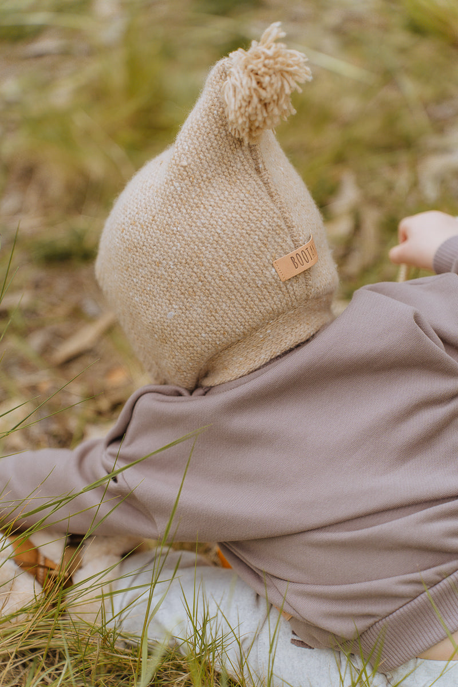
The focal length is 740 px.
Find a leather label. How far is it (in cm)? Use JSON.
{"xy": [296, 261], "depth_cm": 52.3}
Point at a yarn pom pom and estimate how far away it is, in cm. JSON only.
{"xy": [262, 85], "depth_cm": 47.4}
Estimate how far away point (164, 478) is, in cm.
56.4
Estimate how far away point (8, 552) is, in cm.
57.4
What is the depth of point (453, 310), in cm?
56.3
